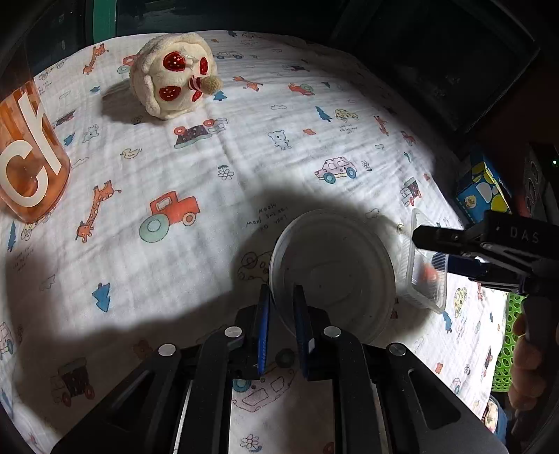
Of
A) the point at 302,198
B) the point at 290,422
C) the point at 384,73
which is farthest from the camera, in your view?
the point at 384,73

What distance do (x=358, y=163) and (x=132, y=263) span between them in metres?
0.225

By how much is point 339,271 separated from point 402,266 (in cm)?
7.6

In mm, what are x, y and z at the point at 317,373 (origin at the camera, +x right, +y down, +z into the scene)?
(13, 47, 63)

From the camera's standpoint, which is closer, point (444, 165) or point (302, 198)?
point (302, 198)

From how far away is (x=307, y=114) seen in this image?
22.5 cm

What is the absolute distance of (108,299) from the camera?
0.322ft

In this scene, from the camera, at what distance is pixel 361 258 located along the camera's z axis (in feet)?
0.485

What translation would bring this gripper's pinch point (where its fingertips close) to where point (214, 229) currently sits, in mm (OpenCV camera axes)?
(-42, -40, 7)

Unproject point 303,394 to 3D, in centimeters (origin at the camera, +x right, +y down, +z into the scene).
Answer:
(1.6, 10.0, 10.9)

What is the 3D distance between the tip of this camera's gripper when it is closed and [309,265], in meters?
0.028

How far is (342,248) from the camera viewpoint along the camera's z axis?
0.148 metres

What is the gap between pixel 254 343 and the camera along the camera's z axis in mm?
73

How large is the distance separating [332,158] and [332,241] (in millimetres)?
99

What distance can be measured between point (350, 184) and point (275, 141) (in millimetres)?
81

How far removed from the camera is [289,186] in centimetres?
17.0

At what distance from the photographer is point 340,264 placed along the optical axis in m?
0.146

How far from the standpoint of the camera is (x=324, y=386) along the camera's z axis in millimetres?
114

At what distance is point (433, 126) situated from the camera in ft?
1.312

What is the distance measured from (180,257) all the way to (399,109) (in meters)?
0.487

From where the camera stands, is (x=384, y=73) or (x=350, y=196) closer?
(x=350, y=196)

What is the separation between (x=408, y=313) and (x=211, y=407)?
0.574 feet

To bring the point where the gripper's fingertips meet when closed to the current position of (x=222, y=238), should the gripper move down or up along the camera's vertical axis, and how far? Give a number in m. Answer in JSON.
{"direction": "up", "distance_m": 0.034}

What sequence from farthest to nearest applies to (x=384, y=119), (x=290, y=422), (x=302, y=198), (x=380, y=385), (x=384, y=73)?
(x=384, y=73), (x=384, y=119), (x=302, y=198), (x=290, y=422), (x=380, y=385)

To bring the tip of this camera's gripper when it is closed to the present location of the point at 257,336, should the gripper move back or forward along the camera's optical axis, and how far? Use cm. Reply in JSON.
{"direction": "back", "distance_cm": 5.5}

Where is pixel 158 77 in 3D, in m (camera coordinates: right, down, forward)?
(-0.096, -0.128, 0.115)

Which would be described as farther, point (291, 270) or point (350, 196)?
point (350, 196)
